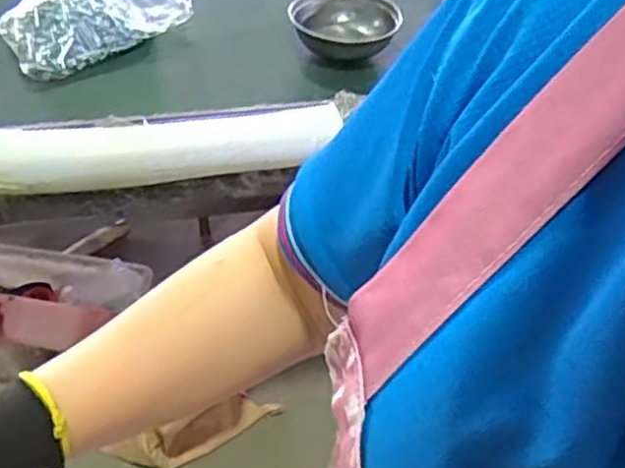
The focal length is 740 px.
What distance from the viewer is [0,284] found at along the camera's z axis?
185.3 centimetres

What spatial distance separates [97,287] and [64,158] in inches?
34.61

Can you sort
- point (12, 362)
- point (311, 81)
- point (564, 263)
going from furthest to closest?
point (12, 362), point (311, 81), point (564, 263)

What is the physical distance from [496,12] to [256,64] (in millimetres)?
904

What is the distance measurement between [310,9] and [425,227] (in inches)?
35.84

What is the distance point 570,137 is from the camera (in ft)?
0.744

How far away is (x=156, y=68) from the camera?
3.481 feet

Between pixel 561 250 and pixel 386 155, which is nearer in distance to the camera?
pixel 561 250

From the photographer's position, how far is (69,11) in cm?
103.1

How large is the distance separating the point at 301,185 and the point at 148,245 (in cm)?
173.5

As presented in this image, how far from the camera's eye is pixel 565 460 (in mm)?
207

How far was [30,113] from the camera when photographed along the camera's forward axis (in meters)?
1.004

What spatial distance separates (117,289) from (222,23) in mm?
792

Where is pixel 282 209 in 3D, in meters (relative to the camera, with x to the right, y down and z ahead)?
(-0.016, -0.013, 0.407)

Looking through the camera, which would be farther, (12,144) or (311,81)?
(311,81)

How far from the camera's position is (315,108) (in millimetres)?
924

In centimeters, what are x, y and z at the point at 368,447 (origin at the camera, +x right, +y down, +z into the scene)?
(1.9, 7.1, 24.9)

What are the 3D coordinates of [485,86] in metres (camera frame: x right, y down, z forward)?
(0.061, -0.052, 0.261)

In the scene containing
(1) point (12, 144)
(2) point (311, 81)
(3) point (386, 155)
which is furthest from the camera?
(2) point (311, 81)

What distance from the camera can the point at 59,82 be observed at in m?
1.012

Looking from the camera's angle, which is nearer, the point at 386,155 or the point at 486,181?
the point at 486,181

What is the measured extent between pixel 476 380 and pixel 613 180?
0.233 feet

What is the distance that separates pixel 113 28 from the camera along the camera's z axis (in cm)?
104.2
